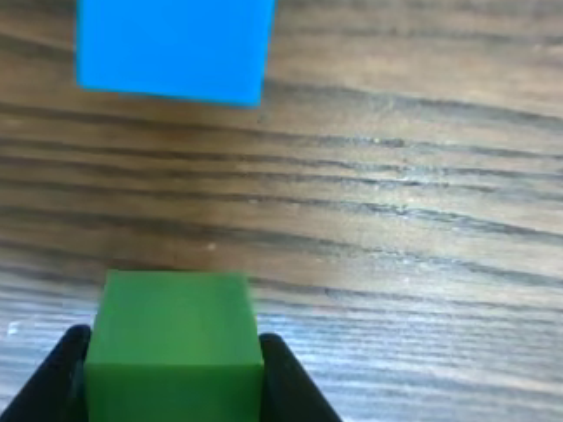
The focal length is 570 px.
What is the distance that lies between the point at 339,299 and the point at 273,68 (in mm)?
51

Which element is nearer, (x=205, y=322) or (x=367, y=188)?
(x=205, y=322)

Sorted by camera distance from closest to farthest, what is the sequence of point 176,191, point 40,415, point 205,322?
point 40,415
point 205,322
point 176,191

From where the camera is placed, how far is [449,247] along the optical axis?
12.4 centimetres

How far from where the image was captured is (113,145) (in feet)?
0.35

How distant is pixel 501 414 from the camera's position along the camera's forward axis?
0.14 metres

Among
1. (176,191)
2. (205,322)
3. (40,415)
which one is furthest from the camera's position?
(176,191)

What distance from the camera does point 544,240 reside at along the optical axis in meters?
0.13

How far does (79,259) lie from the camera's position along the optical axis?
115 mm

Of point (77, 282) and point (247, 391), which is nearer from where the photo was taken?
point (247, 391)

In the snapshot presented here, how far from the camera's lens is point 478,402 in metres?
0.14

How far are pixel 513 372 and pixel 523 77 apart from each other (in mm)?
66

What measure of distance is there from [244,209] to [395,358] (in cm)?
5.0

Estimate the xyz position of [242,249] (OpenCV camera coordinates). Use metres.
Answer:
(-0.008, 0.008, 0.118)

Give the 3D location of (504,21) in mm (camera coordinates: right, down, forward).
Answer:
(38, -33, 107)

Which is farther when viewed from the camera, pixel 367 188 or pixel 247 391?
pixel 367 188

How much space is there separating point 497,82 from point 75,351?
0.287 ft

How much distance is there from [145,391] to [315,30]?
0.220 feet

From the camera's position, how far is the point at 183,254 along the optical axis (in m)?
0.12

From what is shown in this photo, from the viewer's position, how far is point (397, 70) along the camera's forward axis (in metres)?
0.11

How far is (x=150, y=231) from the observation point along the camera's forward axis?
0.11 m

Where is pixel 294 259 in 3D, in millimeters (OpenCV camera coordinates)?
(2, 10, 121)

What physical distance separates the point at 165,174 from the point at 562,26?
2.95 inches
